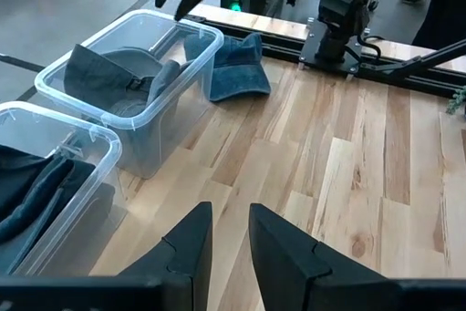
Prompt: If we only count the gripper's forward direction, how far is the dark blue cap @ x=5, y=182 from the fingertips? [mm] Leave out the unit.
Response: 232

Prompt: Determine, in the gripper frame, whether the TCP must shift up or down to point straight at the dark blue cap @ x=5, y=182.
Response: down

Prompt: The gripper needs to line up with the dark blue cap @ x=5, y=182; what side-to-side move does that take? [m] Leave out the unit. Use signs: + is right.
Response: -0.259

